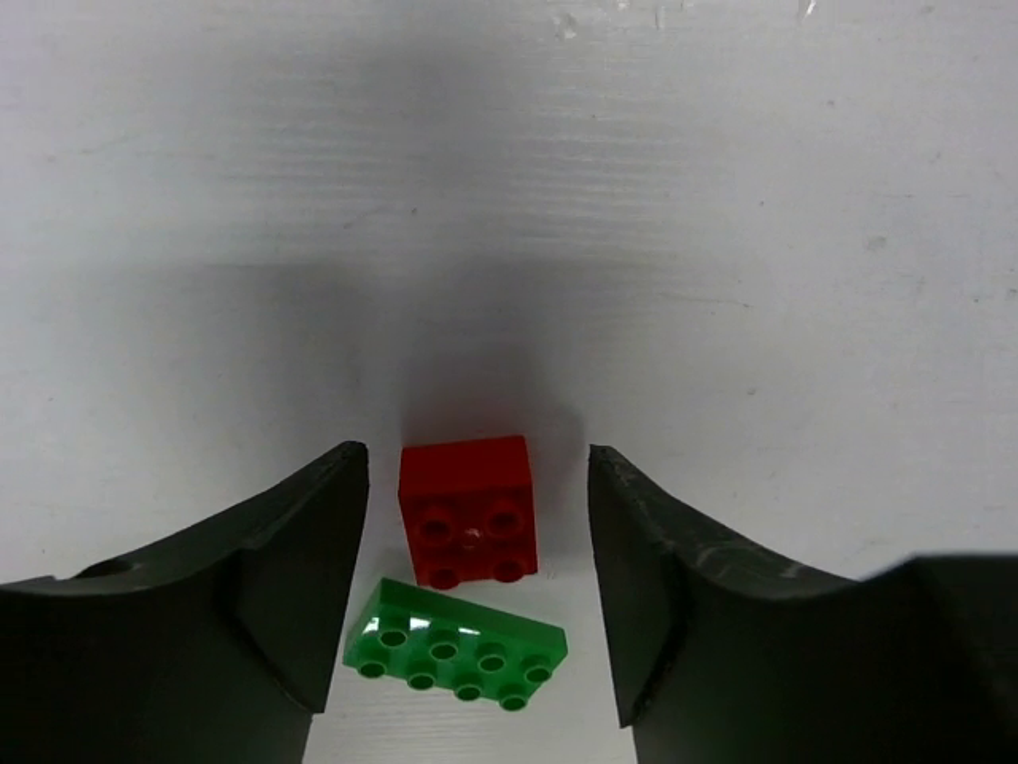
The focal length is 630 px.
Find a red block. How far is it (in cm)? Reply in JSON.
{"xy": [465, 492], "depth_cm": 14.5}
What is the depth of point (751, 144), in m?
0.126
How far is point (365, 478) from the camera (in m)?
0.147
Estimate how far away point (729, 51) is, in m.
0.117
